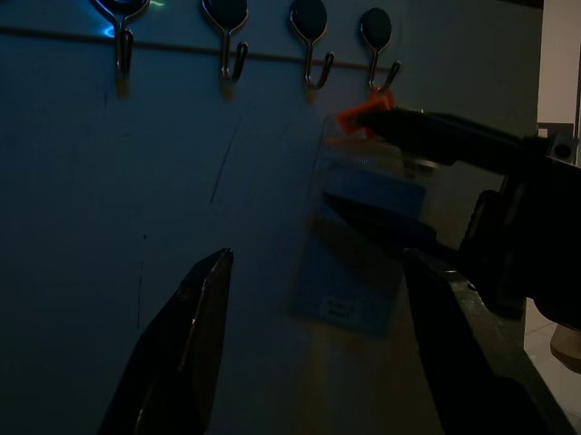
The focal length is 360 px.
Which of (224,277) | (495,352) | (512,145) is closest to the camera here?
(495,352)

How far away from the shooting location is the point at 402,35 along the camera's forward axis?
21.4cm

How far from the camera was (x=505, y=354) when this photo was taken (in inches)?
2.57

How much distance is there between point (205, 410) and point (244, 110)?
15.4 cm

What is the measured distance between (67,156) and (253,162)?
88 millimetres

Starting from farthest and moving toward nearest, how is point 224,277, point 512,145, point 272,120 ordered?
point 272,120 → point 512,145 → point 224,277

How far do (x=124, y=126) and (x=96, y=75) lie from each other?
2.4cm

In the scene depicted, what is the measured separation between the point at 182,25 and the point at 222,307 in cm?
14.5

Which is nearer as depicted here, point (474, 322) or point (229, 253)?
point (474, 322)

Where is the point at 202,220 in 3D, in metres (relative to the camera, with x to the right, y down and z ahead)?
(-0.047, 0.002, 0.191)

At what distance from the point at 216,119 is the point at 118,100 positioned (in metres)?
0.05

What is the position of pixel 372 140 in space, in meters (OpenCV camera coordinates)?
(0.044, -0.041, 0.199)

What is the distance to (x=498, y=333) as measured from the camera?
70 millimetres

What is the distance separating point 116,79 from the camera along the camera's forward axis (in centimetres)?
16.6

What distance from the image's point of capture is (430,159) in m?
0.17

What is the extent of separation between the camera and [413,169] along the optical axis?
0.20 m

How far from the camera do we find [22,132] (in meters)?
0.15

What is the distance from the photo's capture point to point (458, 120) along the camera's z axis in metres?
0.15

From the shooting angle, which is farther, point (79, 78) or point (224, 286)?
point (79, 78)

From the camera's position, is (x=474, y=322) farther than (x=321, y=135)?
No

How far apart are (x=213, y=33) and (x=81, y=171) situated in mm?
93

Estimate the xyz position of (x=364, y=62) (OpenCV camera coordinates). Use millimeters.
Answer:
(42, -91, 213)

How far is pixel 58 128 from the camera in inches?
6.18
